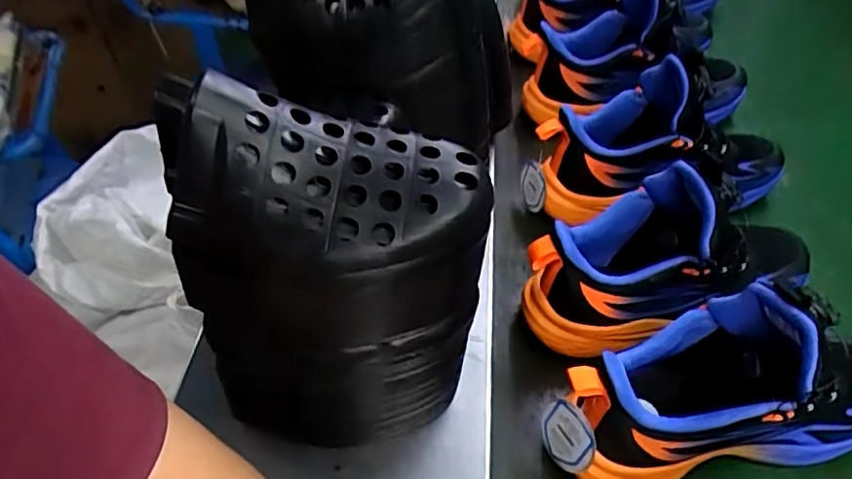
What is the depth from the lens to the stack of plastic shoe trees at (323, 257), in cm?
34.5
